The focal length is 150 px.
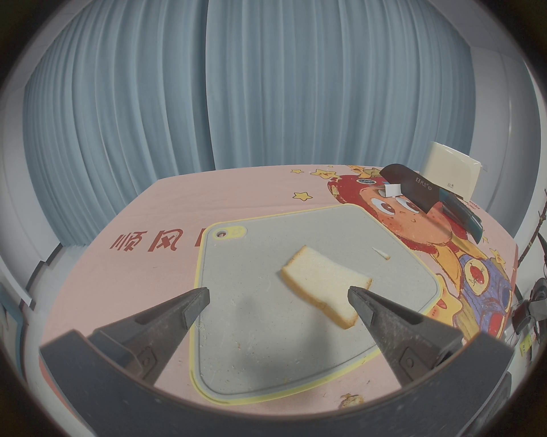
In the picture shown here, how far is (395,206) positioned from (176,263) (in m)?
0.380

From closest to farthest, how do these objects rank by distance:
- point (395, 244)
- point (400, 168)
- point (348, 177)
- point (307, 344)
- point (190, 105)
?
point (307, 344)
point (395, 244)
point (400, 168)
point (348, 177)
point (190, 105)

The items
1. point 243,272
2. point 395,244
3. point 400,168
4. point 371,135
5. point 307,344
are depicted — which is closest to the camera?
point 307,344

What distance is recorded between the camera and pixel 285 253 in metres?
0.160

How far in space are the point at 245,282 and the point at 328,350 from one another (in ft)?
0.294

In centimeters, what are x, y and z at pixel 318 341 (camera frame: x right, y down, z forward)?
(3.2, 8.9, 8.6)

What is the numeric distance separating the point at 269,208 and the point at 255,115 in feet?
2.628

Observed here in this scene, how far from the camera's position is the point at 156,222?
21.9 centimetres

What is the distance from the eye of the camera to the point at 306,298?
112 millimetres

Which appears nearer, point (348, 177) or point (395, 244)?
point (395, 244)

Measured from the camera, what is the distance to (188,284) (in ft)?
0.423

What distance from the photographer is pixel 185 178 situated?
0.418 meters

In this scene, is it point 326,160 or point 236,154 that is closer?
point 236,154

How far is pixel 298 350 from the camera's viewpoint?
82mm

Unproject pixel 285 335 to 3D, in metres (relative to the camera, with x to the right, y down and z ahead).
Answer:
(0.009, 0.086, 0.092)

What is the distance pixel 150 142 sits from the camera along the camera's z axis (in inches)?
28.70

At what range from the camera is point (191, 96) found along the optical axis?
2.004 ft

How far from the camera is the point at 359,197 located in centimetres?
27.8

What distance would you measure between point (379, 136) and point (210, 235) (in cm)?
129.5

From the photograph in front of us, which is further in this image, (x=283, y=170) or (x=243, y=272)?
(x=283, y=170)

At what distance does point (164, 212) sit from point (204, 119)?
2.487 ft

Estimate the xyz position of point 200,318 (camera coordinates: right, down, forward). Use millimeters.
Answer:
(-60, 83, 101)

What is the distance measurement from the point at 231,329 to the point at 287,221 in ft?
0.491
